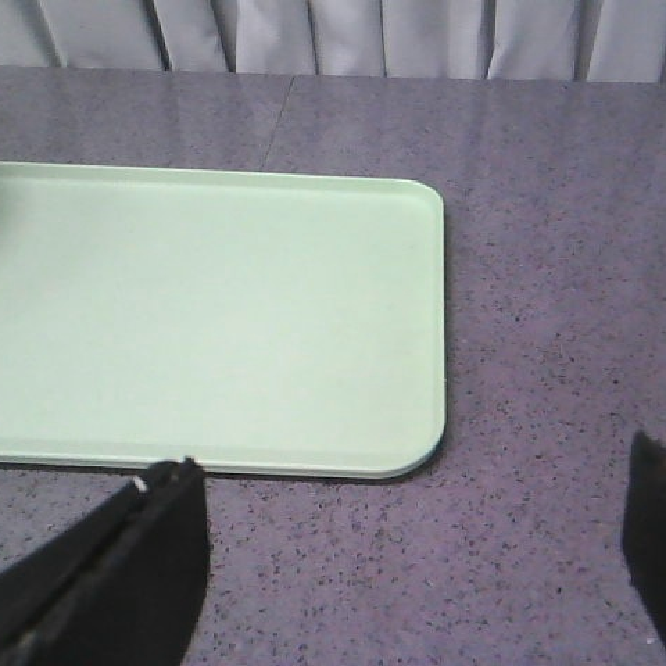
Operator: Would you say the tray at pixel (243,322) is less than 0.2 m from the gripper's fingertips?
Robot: no
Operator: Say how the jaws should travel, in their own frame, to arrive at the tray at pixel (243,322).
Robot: left by 0.097 m; down by 0.074 m; forward by 0.279 m
